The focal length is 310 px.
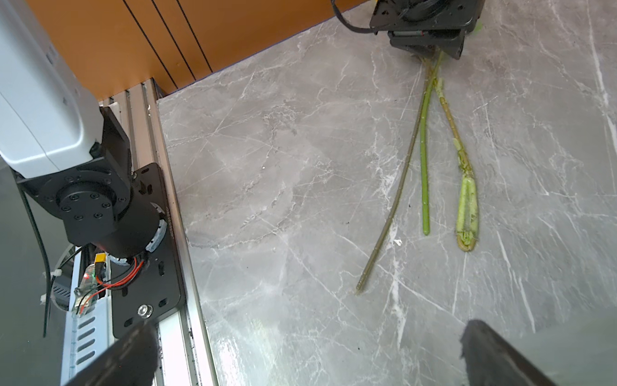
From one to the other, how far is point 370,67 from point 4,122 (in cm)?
41.0

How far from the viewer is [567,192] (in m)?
0.302

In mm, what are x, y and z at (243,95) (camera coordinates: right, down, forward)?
(-102, -147, 476)

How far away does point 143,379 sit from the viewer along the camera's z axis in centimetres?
9.4

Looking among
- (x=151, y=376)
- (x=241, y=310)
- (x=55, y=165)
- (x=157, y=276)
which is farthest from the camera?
(x=157, y=276)

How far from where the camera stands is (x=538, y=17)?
1.443 ft

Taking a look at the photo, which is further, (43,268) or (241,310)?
(43,268)

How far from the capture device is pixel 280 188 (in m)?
0.369

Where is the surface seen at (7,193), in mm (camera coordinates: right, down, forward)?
(-444, -1, 459)

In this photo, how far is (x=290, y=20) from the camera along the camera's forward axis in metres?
0.579

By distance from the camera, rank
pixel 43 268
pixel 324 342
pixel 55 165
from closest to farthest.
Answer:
pixel 55 165 < pixel 324 342 < pixel 43 268

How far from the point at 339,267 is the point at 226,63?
0.460m

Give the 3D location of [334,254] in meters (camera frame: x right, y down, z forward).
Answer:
(0.026, 0.055, 0.316)

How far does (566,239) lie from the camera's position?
0.282 meters

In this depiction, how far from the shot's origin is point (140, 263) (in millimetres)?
338

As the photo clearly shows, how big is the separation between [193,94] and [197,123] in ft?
0.234

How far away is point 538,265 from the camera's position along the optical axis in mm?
275

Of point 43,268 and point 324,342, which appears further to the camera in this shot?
point 43,268

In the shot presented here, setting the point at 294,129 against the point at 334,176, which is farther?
the point at 294,129

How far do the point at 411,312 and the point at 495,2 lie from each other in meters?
0.491

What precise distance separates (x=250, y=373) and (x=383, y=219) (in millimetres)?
179

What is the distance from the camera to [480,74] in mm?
402
